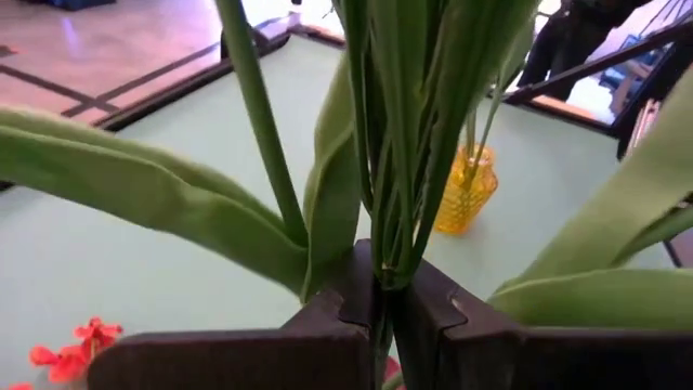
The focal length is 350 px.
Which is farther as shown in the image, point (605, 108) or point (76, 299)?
point (605, 108)

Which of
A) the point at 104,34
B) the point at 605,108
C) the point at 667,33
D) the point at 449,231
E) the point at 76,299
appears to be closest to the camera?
the point at 76,299

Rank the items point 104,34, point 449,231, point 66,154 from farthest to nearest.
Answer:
point 104,34, point 449,231, point 66,154

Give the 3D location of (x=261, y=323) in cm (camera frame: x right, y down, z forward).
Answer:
(-7.4, 10.4, 29.1)

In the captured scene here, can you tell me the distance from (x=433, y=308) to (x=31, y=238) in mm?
377

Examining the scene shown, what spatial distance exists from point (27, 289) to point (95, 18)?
303.5cm

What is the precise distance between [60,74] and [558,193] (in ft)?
7.978

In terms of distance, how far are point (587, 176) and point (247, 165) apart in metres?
0.550

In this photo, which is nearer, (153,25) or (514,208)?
(514,208)

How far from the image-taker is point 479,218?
0.453 meters

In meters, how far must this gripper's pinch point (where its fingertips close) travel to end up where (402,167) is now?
0.043

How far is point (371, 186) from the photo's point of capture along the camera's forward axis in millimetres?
84

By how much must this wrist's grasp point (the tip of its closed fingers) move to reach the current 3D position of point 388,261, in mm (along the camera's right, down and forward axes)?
(-1, -3, -21)

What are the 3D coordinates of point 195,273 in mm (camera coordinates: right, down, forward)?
(-138, 67, 312)

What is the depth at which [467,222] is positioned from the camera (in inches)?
16.47

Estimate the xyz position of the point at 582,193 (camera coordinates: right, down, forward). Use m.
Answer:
(0.364, -0.008, 0.547)

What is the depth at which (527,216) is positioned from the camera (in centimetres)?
47.5

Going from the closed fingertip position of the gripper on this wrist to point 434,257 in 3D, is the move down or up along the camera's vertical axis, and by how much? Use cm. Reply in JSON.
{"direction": "down", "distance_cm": 4.6}

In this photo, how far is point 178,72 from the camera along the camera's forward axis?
7.164ft

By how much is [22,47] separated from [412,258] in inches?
112.90

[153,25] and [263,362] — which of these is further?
[153,25]

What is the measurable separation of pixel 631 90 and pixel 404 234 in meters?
0.830

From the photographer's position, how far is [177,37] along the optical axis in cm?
253.7

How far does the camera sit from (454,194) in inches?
15.34

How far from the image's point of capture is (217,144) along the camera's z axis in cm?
45.9

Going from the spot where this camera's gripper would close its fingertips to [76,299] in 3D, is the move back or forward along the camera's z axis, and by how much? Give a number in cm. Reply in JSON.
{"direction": "forward", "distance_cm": 16.3}

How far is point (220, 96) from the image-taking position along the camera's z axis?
0.550 meters
